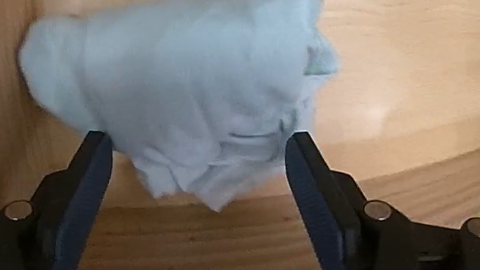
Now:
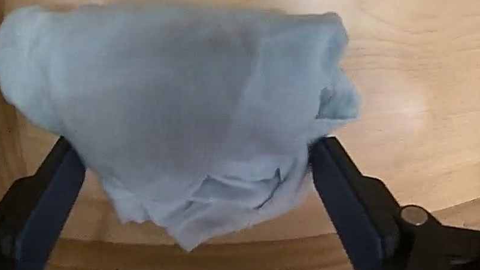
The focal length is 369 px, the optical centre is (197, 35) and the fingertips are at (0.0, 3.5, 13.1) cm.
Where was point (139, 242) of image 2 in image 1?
[161, 205]
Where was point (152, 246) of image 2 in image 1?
[172, 206]
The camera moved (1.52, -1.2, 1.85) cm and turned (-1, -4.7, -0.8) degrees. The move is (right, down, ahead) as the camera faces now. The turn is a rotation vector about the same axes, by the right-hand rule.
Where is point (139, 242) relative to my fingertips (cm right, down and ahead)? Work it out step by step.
In image 1: (161, 205)
Lens distortion: too large to triangulate
Estimated depth ≈ 13.6 cm
Right of the camera ≈ -2.4 cm
Down from the camera ≈ 8.7 cm
Offset = (right, down, depth) - fingertips = (-2.4, 8.7, 13.6) - (0.0, 3.5, 13.1) = (-2.4, 5.2, 0.5) cm
Between the fingers? no
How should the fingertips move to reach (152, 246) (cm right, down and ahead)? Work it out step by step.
In image 1: (172, 206)
Lens distortion: too large to triangulate
Estimated depth ≈ 13.6 cm
Right of the camera ≈ -1.9 cm
Down from the camera ≈ 8.9 cm
Offset = (right, down, depth) - fingertips = (-1.9, 8.9, 13.6) - (0.0, 3.5, 13.1) = (-1.9, 5.4, 0.5) cm
Between the fingers? no
